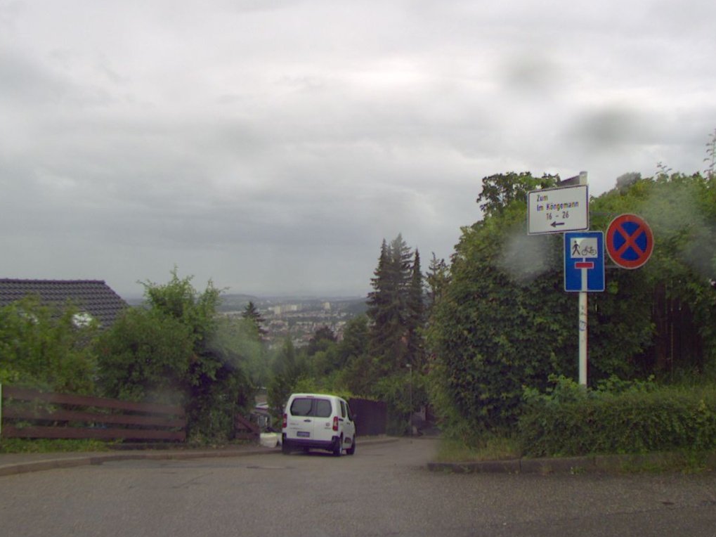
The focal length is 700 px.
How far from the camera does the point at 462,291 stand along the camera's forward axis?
8.90 metres

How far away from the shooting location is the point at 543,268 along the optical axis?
26.9ft

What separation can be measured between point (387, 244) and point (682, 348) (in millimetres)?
60929

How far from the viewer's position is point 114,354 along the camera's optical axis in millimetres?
15965

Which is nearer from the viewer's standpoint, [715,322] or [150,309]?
[715,322]

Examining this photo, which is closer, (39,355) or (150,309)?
(39,355)

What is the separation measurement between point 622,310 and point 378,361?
5799cm

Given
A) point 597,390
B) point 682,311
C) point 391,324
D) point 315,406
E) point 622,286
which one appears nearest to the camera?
point 597,390

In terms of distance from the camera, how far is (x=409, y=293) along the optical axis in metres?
68.3

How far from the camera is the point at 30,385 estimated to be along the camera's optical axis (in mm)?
11491

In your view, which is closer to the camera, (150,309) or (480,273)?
(480,273)

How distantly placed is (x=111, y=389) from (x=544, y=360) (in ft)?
39.8

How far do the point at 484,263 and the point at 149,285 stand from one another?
513 inches

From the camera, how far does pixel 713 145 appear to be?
25.6ft

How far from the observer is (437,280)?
897cm

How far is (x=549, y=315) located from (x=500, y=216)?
217 cm

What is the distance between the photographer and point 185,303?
62.6 ft

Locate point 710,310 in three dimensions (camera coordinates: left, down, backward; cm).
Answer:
(-376, 43, -766)

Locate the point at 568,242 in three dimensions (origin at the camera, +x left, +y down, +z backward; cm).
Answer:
(-228, -28, -768)

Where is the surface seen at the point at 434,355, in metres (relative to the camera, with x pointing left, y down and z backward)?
(-0.94, 1.04, -8.73)

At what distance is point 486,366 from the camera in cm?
830

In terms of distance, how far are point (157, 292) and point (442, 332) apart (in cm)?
1280

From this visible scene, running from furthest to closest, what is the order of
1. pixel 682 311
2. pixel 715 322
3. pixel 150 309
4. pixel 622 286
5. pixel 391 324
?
1. pixel 391 324
2. pixel 150 309
3. pixel 682 311
4. pixel 622 286
5. pixel 715 322
